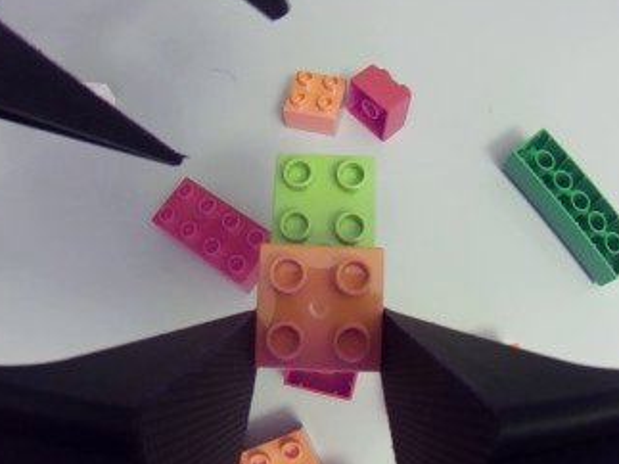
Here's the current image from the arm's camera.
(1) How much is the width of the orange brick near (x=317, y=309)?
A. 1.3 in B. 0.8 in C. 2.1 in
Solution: A
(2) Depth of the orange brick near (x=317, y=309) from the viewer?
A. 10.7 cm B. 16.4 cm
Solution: A
